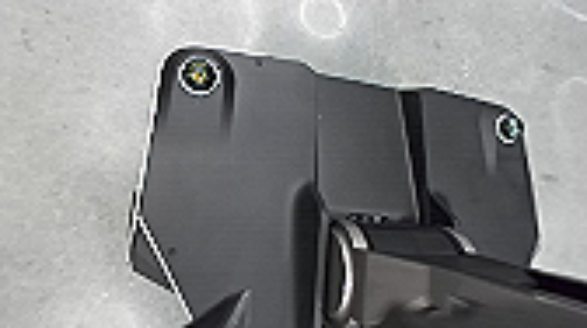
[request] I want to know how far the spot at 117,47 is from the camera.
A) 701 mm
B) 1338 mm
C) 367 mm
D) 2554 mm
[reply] A
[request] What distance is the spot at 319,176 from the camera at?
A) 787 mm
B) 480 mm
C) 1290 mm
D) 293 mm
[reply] B
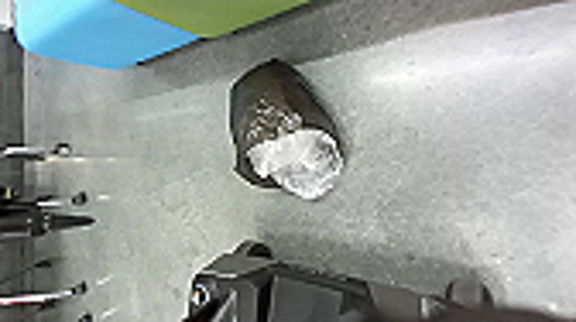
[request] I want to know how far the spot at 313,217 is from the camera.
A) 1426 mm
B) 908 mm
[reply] B
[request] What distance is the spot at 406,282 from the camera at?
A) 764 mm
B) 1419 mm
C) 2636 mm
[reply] A
